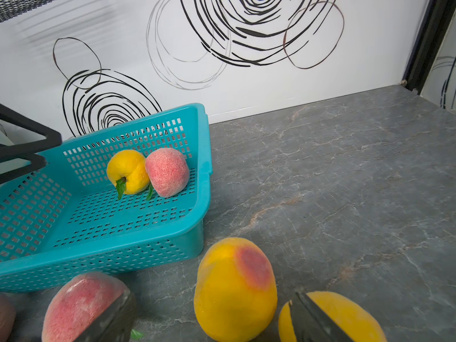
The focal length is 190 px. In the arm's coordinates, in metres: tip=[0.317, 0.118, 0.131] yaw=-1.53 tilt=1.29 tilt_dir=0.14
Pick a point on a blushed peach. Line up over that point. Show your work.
Blushed peach: pixel (235, 287)
Where the gripper would land: (242, 315)
Error right in the picture ≈ -0.002 m
Error up in the picture ≈ 0.015 m
Picture right, in the arm's axes = (cos(yaw), sin(yaw)) = (cos(-1.53), sin(-1.53)) = (0.041, -0.999)
Picture up, in the arm's axes = (-sin(yaw), cos(yaw)) = (0.999, 0.041)
Move = error right * picture right + error up * picture up = -0.002 * (0.041, -0.999) + 0.015 * (0.999, 0.041) = (0.015, 0.003) m
New position = tip + move = (0.317, 0.118) + (0.015, 0.003) = (0.332, 0.121) m
Length of the move = sqrt(0.015^2 + 0.003^2) = 0.015 m
Lined up to begin with (within 0.02 m)? 0.015 < 0.02, so yes
